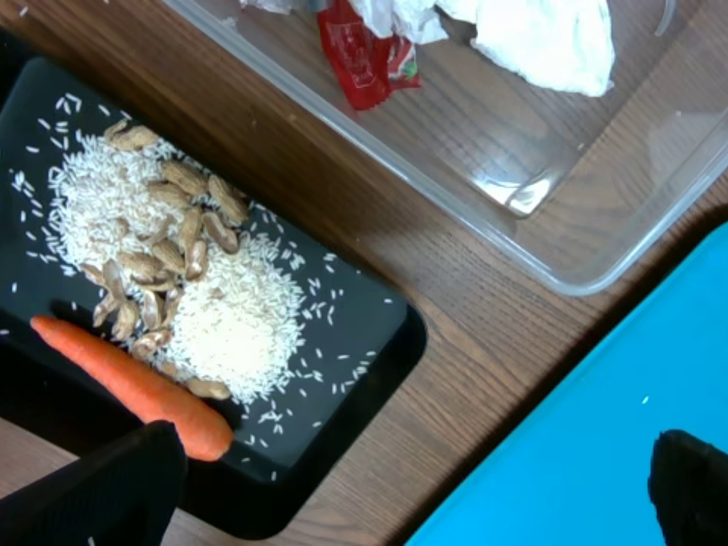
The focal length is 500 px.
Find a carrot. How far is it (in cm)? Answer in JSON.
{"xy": [149, 395], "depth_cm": 29.3}
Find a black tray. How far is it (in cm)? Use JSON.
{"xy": [246, 492], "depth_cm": 32.7}
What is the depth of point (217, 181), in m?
0.27
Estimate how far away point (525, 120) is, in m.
0.28
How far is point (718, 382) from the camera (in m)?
0.33
